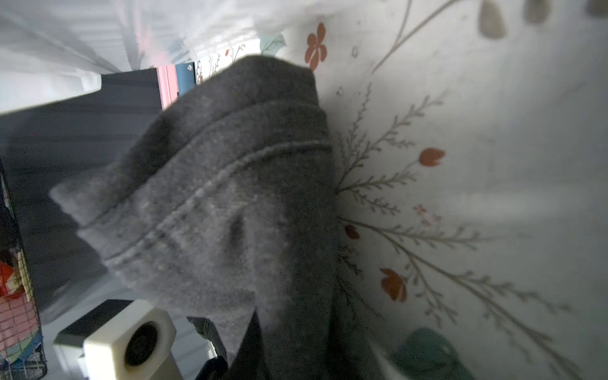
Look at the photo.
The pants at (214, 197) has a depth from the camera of 6 centimeters.
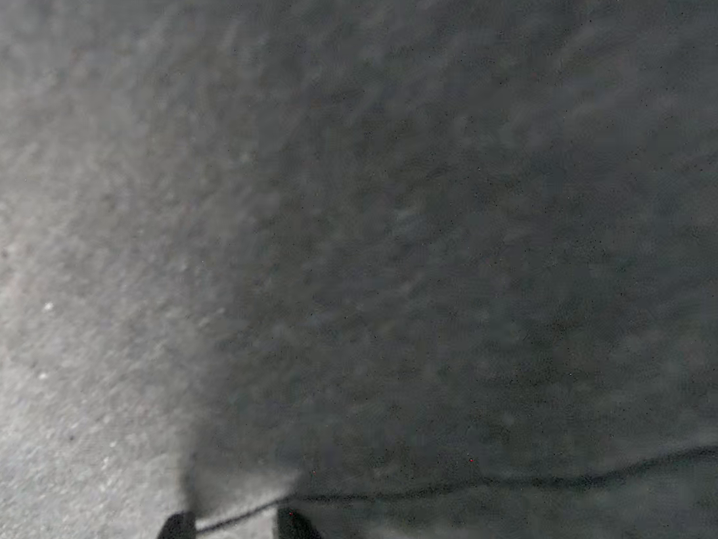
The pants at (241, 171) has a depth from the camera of 6 centimeters.
